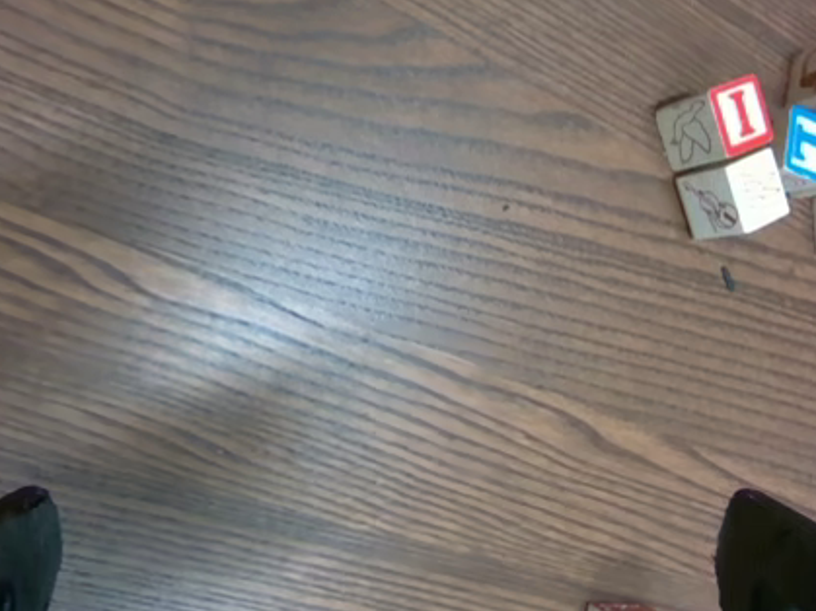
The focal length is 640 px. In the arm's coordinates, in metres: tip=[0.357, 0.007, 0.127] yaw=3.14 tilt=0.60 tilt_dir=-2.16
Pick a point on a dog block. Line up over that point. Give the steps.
Dog block: pixel (715, 127)
Going straight down, the gripper lands at: (238, 409)
Offset right in the picture ≈ 0.191 m
Offset up in the picture ≈ 0.113 m
Picture right, in the arm's axes = (cos(yaw), sin(yaw)) = (cos(3.14), sin(3.14)) = (-1.000, 0.002)
Picture up, in the arm's axes = (-sin(yaw), cos(yaw)) = (-0.002, -1.000)
Move = offset right × picture right + offset up × picture up = 0.191 × (-1.000, 0.002) + 0.113 × (-0.002, -1.000) = (-0.191, -0.113) m
New position = tip + move = (0.357, 0.007) + (-0.191, -0.113) = (0.166, -0.106) m
Distance to move = √((-0.191)² + (-0.113)²) = 0.222 m
Lined up already (within 0.02 m)? 0.222 ≥ 0.02, so no
